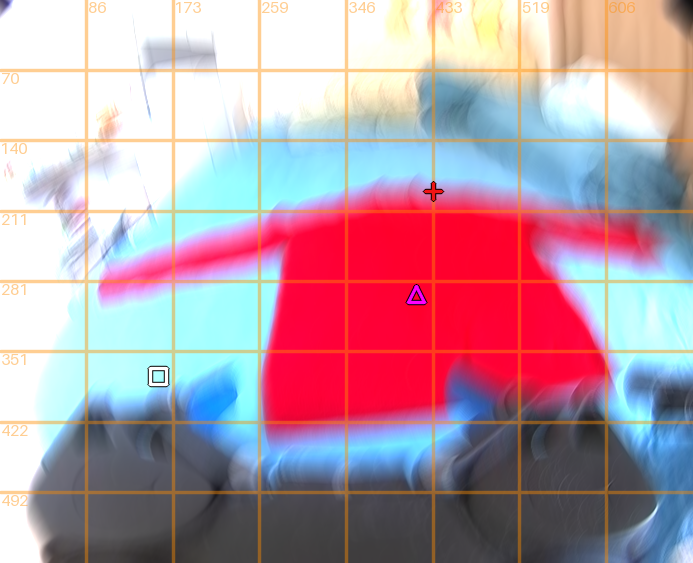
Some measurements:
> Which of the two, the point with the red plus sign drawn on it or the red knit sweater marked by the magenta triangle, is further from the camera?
point with the red plus sign drawn on it
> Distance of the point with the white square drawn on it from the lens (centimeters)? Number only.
36.6
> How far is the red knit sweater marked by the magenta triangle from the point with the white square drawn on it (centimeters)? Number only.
36.7
